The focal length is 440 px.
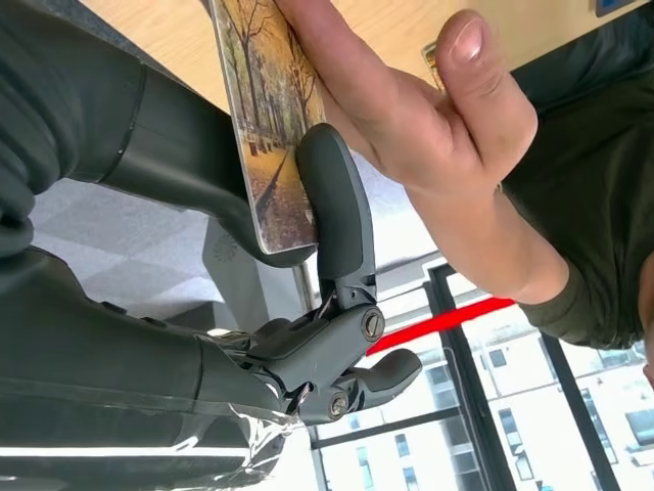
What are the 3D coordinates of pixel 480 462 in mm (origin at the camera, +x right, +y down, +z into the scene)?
(1107, 1562, 3090)

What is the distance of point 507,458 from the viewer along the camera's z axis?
3.05m

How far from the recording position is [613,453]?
9.225 ft

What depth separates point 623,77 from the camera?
73.6cm

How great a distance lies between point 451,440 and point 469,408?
0.28 meters

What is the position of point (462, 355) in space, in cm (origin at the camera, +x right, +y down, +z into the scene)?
(103.2, 83.6, 330.0)

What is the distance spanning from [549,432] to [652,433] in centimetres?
61.8

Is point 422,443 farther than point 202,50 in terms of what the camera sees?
Yes

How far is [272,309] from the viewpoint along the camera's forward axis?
124.1 centimetres

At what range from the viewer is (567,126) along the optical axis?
74.1cm

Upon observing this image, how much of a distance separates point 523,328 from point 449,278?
0.68 meters

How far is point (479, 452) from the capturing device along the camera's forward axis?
122.38 inches

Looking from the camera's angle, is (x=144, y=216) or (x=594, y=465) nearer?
(x=144, y=216)

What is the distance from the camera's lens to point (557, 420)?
9.807ft

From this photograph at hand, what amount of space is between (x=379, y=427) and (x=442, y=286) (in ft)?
4.02

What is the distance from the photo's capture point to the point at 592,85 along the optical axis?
74.5cm

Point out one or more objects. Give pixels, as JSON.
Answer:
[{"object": "card", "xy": [271, 114]}]

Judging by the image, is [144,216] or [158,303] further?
[158,303]
